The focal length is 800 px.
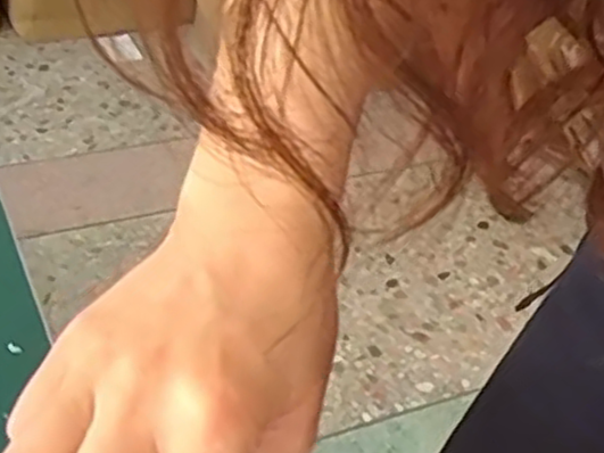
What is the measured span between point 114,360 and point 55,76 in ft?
6.052

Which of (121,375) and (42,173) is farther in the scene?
(42,173)

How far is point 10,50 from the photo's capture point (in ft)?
6.471

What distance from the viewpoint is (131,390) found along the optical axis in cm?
21.3

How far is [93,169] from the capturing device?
1674mm

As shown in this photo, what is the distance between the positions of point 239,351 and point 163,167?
61.06 inches

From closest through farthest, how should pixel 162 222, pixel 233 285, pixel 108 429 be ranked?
pixel 108 429 → pixel 233 285 → pixel 162 222

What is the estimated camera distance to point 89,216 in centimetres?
156.1

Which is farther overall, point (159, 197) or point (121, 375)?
point (159, 197)

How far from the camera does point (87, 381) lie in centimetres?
22.0

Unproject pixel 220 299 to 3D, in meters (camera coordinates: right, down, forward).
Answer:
(-0.024, 0.021, 0.233)

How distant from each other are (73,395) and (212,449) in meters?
0.043

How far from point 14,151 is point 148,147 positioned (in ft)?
0.965

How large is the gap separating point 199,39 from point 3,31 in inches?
20.65

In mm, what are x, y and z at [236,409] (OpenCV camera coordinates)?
(-18, 48, 211)

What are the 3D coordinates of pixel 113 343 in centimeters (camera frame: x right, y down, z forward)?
(-5.5, 3.4, 22.6)

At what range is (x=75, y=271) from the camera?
1424 mm

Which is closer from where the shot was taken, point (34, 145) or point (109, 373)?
point (109, 373)

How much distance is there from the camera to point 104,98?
188.9cm

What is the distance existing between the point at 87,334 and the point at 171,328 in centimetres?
3.0

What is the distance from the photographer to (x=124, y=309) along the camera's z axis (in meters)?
0.242

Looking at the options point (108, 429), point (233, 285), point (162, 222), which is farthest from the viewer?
point (162, 222)

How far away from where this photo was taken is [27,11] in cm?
193.3
